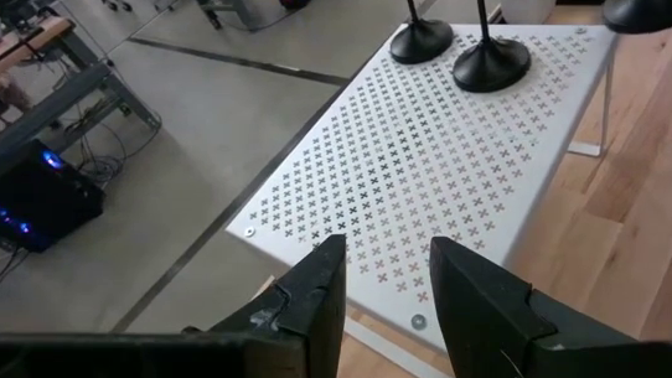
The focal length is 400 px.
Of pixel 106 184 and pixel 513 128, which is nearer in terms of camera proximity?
pixel 513 128

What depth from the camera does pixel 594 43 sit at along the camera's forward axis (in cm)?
34.0

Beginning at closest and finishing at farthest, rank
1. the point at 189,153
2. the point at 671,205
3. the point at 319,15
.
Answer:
1. the point at 671,205
2. the point at 189,153
3. the point at 319,15

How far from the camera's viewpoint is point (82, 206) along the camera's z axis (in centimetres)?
243.5

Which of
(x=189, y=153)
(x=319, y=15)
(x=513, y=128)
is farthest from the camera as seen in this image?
(x=319, y=15)

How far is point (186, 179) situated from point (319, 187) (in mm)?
2179

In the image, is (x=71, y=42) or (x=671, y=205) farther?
(x=71, y=42)

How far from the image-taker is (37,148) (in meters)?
2.278

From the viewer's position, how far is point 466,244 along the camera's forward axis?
0.883 feet

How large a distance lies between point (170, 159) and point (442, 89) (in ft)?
8.167

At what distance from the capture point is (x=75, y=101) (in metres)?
2.577

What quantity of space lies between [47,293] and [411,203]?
253.4 centimetres

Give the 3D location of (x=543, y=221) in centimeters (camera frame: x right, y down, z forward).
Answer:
(22.4, 3.5, 42.1)

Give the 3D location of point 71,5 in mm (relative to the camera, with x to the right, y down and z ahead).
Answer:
(-3539, -2458, 5505)

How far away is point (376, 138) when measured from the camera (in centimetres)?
37.2

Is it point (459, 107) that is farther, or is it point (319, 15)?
point (319, 15)

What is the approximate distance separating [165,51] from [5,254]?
2.249 metres

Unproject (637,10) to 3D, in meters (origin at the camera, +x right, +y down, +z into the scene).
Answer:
(0.230, -0.136, 0.294)

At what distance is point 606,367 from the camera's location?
4.1 cm

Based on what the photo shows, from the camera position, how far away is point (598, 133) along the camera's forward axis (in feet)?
1.521

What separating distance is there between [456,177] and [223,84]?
2932mm

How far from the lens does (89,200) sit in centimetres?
244.6

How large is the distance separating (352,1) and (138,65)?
2.264 meters
